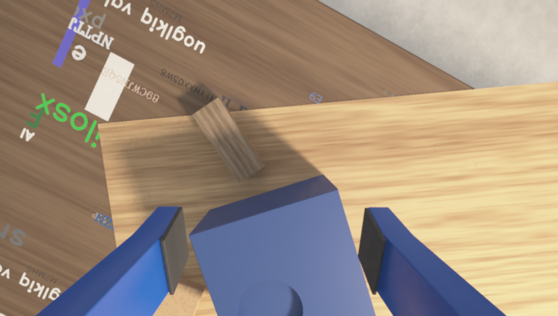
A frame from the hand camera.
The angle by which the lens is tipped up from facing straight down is 6 deg.
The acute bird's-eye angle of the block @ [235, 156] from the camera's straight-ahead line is 31 deg.
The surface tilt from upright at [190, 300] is 90 deg.
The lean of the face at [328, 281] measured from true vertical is 90 deg.
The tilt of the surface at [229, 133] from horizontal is 0 deg.
